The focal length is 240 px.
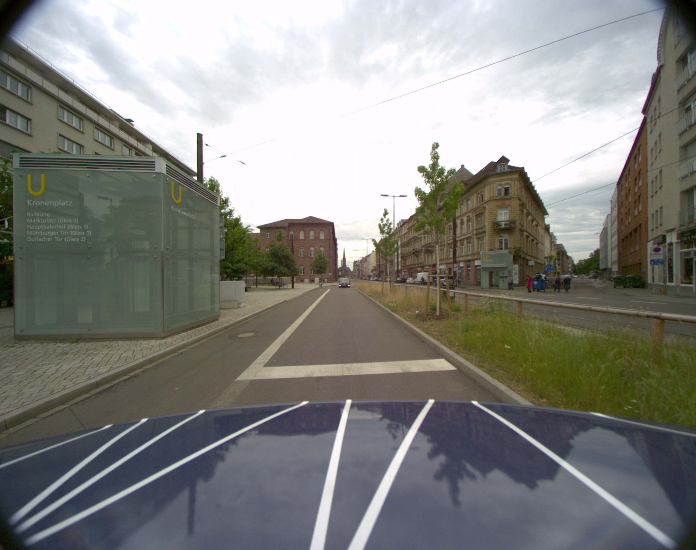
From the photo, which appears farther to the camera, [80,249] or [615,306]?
[615,306]

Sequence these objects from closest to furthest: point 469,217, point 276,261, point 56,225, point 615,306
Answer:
1. point 56,225
2. point 615,306
3. point 276,261
4. point 469,217

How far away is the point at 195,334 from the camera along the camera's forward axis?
7.14m

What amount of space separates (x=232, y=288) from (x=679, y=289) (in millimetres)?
28683

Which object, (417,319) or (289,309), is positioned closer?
(417,319)

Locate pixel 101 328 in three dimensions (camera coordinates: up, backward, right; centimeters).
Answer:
(-120, -576, -585)

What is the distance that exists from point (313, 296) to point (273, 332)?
13393 mm

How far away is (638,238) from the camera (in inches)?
1140

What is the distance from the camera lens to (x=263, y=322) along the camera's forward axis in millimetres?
9394

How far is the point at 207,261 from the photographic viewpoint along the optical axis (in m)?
7.90

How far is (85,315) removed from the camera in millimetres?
5743

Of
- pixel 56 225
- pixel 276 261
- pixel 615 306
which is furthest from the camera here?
pixel 276 261

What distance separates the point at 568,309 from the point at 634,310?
2665 millimetres

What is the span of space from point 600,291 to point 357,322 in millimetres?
30052

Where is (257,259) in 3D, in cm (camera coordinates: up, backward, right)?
(245, -3182, -1202)

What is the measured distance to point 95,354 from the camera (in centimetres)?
537

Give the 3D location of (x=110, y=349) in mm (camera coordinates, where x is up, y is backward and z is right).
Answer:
(-1683, -5727, -5607)

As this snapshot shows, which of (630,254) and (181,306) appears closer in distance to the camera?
(181,306)

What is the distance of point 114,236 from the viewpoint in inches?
226

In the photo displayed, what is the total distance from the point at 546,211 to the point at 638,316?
56027 mm

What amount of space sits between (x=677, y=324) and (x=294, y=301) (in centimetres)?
1711

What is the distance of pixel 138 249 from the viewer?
576 centimetres

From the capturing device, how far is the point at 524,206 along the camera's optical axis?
33590 mm
